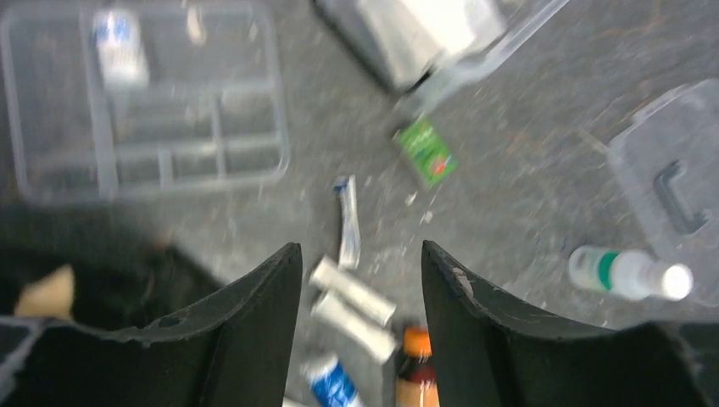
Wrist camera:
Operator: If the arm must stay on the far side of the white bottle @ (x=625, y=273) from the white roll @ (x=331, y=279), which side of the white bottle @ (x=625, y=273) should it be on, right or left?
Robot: Right
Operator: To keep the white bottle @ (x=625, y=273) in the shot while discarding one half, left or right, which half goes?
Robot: Left
